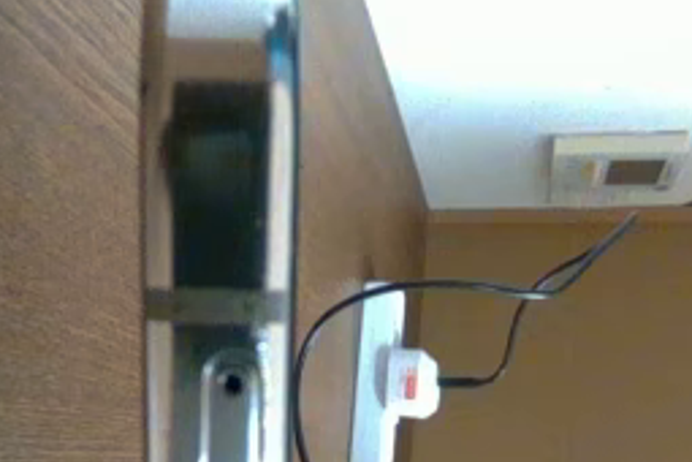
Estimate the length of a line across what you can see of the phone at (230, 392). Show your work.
Physical size ≈ 1.1 cm
Opposite edges: (147, 392), (289, 392)
Apparent size = 289 - 147 = 142 px
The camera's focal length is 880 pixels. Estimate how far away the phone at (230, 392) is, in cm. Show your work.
Distance from the camera = focal length * physical size / apparent size = 880 * 1.1 / 142 = 6.8 cm
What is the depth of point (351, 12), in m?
0.603
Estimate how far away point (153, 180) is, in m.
0.066
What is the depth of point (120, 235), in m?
0.282
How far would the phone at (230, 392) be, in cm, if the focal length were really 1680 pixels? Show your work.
Distance from the camera = focal length * physical size / apparent size = 1680 * 1.1 / 142 = 13.0 cm
